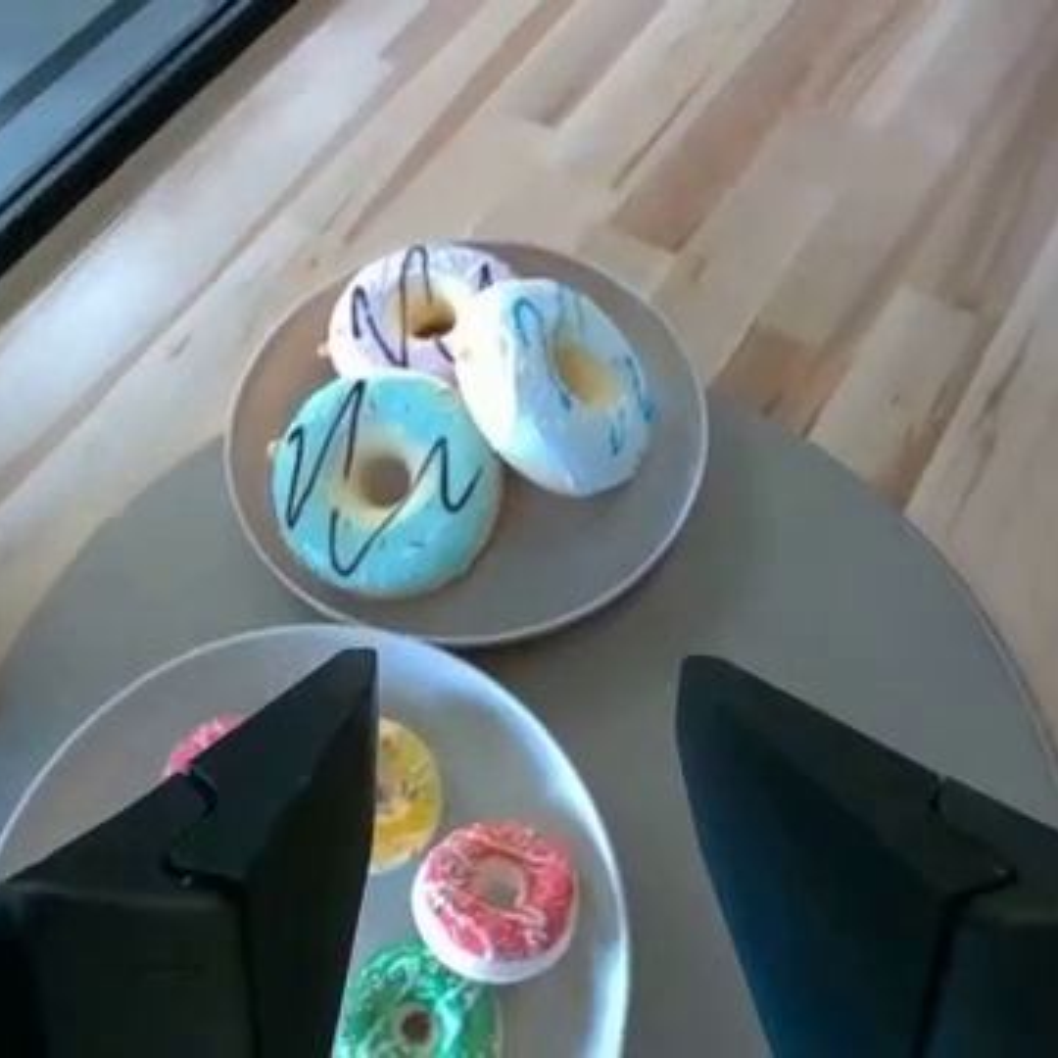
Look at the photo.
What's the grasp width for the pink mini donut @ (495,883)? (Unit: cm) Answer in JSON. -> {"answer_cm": 5}
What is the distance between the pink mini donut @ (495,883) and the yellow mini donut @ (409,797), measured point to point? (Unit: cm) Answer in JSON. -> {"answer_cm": 4}
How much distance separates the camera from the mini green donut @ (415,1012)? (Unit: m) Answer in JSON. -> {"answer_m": 0.28}
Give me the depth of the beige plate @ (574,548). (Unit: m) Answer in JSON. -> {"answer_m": 0.36}
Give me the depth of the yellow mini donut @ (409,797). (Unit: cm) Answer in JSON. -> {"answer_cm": 30}
